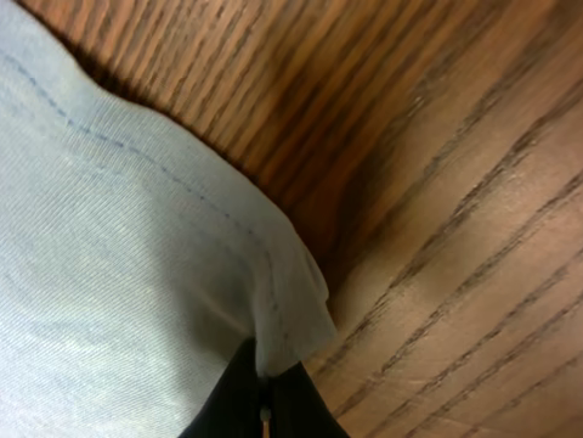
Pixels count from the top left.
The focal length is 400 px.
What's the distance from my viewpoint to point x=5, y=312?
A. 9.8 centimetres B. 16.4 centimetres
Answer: A. 9.8 centimetres
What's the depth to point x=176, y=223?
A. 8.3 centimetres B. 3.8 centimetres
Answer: A. 8.3 centimetres
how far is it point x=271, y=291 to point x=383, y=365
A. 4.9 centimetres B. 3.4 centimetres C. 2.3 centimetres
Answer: B. 3.4 centimetres
